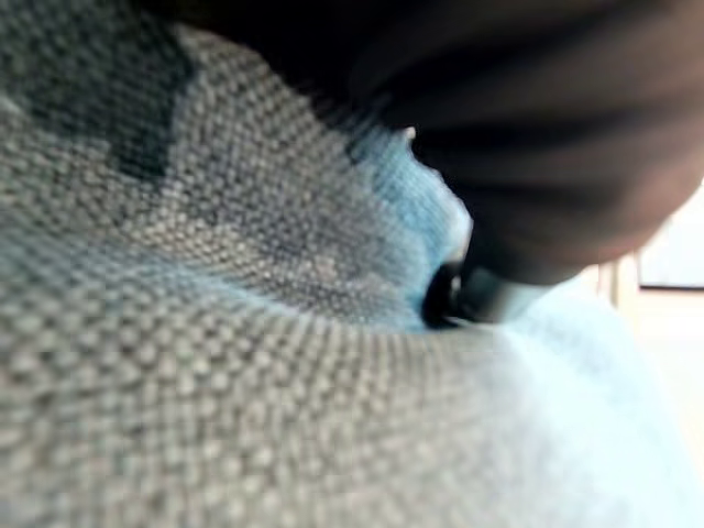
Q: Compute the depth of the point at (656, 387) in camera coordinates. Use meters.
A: approximately 0.124 meters
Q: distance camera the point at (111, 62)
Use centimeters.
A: approximately 6.2 centimeters
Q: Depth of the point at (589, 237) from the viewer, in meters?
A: approximately 0.060 meters
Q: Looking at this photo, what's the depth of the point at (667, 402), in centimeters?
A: approximately 12.4 centimeters
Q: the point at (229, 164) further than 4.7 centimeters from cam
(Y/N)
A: Y
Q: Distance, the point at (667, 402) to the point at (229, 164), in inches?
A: approximately 6.4 inches
